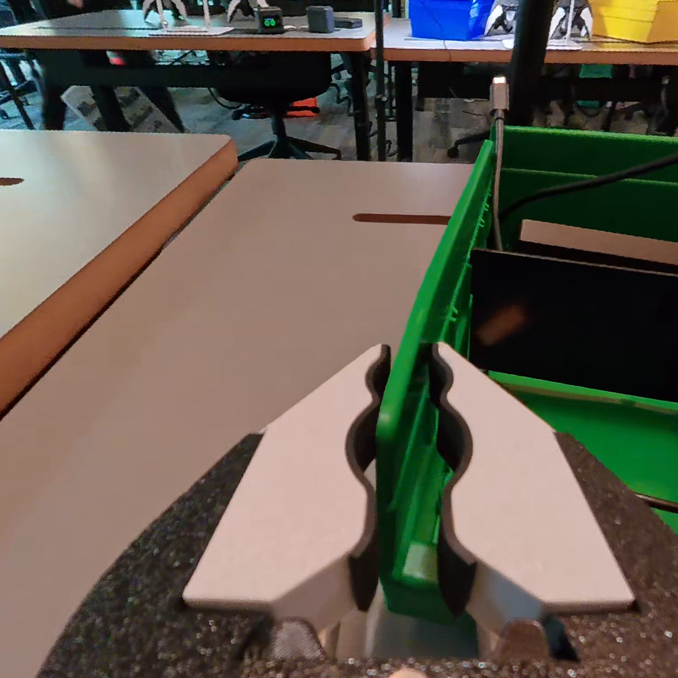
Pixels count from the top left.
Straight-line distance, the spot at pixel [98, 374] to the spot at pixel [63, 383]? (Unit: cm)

About 2 cm

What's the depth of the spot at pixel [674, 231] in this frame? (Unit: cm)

About 28 cm

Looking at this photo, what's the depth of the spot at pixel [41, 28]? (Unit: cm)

About 180 cm

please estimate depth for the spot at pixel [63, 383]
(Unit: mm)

About 292 mm

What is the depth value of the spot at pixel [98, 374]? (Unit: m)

About 0.30 m

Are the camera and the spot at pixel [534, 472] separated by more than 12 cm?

No

